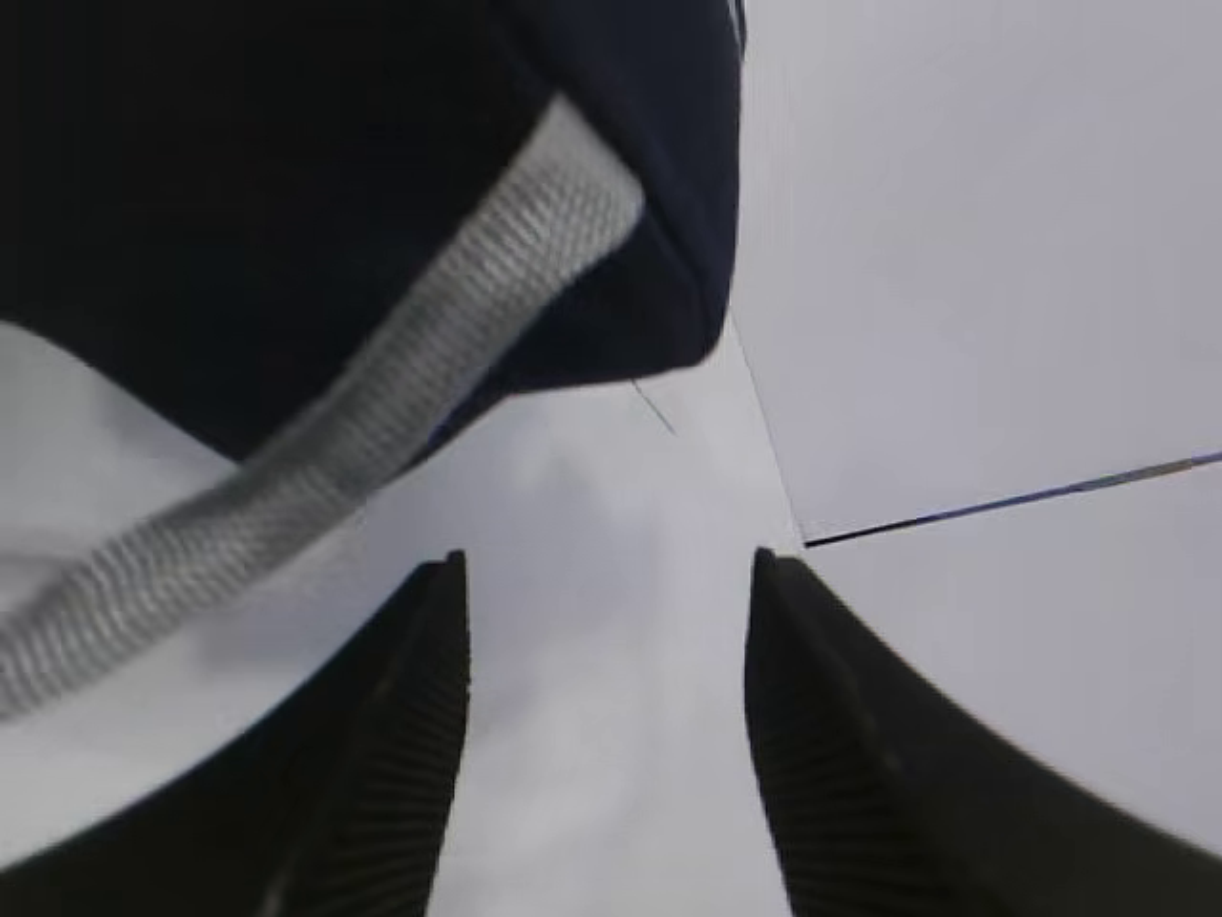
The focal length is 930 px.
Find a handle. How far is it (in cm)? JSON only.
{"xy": [327, 461], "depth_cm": 13.2}
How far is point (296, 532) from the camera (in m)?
0.134
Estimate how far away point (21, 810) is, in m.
0.234
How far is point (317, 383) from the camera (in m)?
0.157
